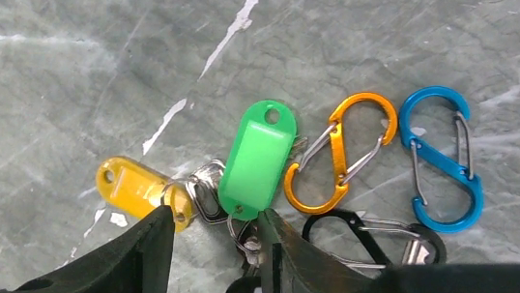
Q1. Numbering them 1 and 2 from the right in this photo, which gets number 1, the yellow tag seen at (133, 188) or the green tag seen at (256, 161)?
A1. the green tag

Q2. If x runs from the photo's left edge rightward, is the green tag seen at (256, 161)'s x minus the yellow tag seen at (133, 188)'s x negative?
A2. no

